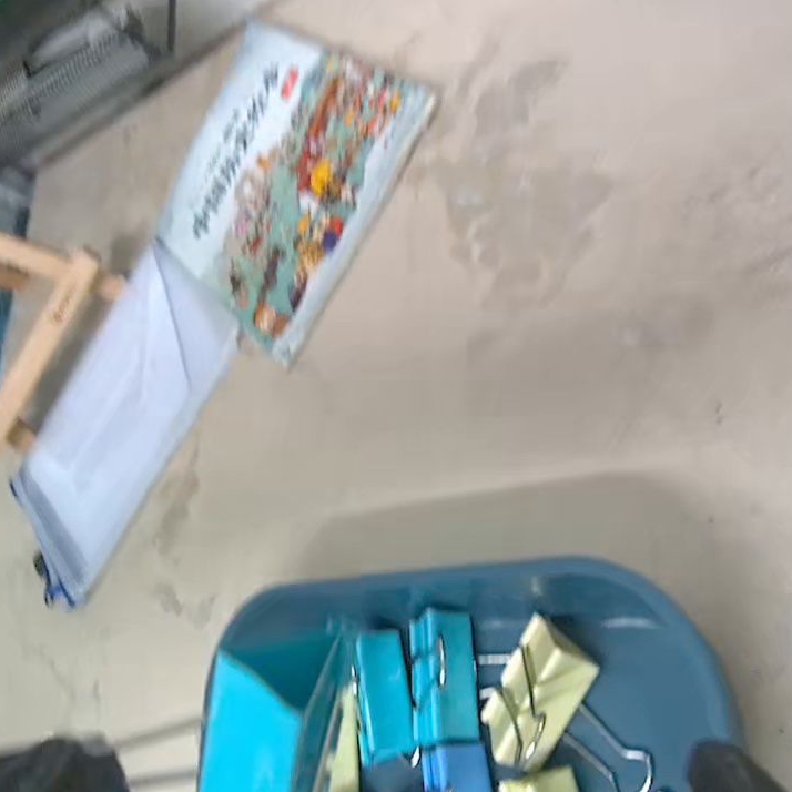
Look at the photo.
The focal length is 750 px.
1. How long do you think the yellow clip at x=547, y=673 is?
~0.056 m
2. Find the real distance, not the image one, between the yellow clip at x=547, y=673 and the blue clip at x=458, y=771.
~0.060 m
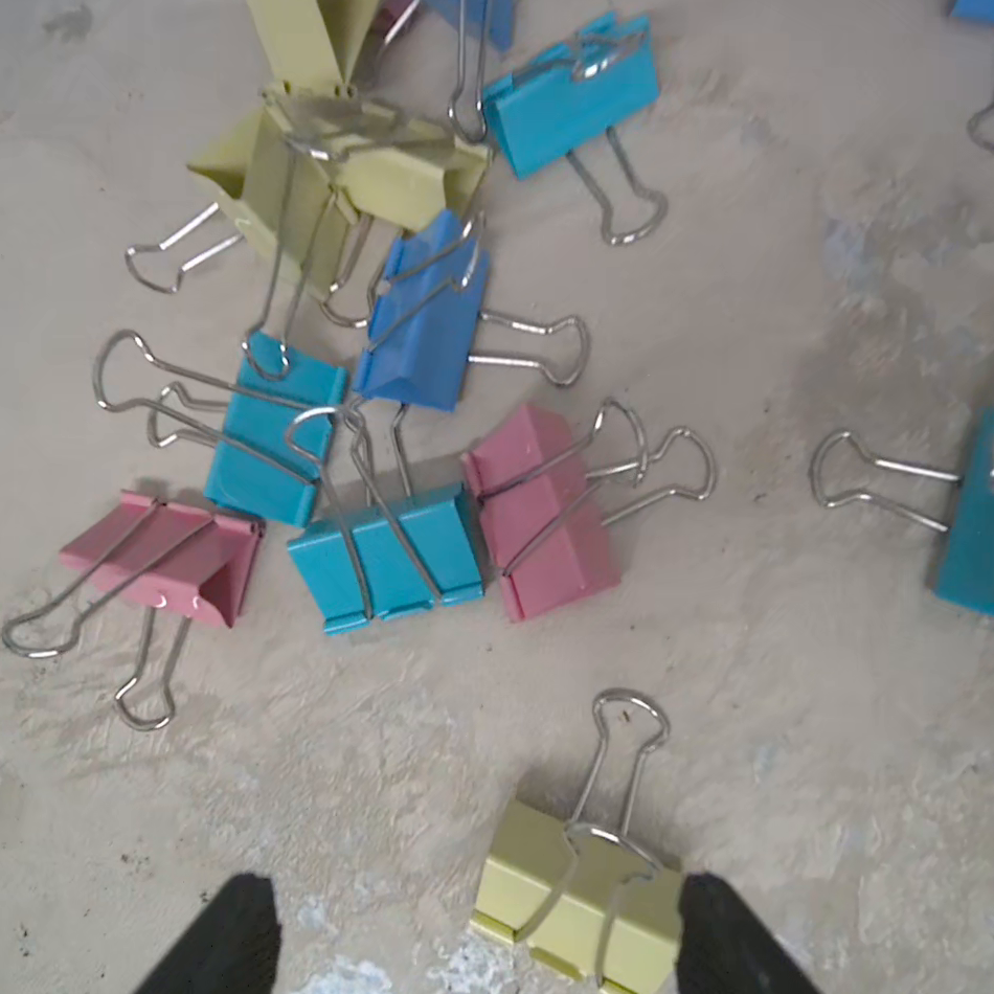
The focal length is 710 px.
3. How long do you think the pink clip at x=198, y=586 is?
~0.054 m
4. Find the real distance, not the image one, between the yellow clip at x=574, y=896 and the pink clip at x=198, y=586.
~0.131 m
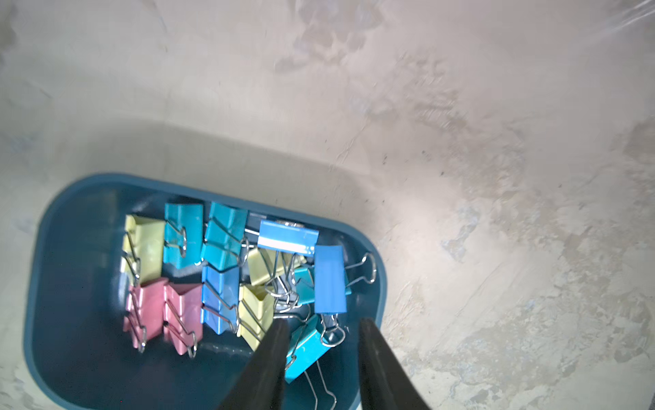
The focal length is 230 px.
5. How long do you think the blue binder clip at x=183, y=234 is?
~0.054 m
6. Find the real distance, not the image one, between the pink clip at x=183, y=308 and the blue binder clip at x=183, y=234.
~0.060 m
